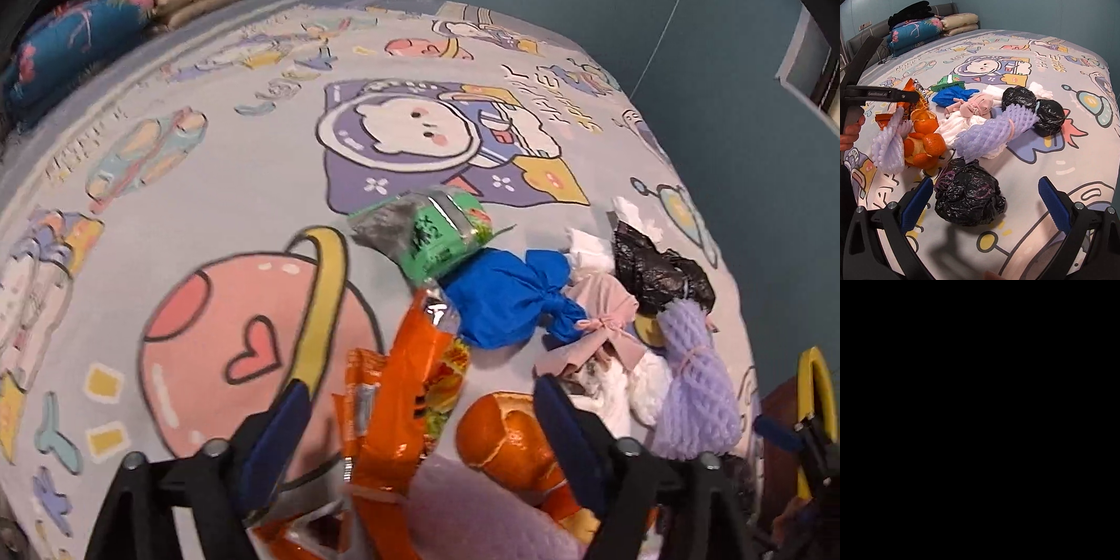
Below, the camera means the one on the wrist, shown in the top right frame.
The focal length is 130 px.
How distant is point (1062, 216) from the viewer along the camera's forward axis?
2.58 inches

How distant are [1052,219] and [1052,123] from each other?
5.38 inches

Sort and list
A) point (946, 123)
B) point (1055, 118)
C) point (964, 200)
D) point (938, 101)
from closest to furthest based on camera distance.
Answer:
point (964, 200) < point (1055, 118) < point (946, 123) < point (938, 101)

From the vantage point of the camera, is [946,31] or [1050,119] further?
[946,31]

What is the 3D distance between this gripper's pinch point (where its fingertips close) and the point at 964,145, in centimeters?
3.9

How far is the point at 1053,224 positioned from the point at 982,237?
0.273 ft

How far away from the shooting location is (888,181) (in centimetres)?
16.8

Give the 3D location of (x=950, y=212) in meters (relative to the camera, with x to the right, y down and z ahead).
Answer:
(-0.026, 0.061, 0.097)

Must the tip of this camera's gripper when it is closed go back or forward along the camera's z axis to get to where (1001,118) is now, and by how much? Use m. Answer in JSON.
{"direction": "forward", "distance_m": 0.028}

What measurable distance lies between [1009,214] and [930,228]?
9.8 cm

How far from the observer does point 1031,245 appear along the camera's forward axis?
10.3 cm

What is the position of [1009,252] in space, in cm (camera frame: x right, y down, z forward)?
(3.0, 12.3, 10.2)

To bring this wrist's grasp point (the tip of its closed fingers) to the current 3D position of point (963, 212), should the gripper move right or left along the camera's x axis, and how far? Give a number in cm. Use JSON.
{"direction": "left", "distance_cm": 2.1}

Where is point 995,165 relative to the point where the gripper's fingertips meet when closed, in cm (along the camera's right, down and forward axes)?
(1.3, -0.3, 4.6)

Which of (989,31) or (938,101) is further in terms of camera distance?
(989,31)

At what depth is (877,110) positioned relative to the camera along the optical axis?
32.1cm

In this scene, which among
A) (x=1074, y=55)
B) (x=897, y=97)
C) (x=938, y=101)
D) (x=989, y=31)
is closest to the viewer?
(x=897, y=97)

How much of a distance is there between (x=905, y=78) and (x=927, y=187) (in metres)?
0.542

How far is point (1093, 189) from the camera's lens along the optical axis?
125mm

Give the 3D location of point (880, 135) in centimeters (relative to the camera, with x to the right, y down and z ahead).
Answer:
(-11.8, -0.5, 12.4)

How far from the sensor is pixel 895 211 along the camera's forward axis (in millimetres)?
63

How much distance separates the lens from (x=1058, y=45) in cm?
60.3

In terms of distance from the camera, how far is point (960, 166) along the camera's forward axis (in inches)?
5.30

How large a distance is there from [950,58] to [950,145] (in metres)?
0.508

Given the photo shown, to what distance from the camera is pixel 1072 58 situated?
43.9 centimetres

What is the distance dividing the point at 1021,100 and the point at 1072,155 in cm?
12.4

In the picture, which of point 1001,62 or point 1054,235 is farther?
point 1001,62
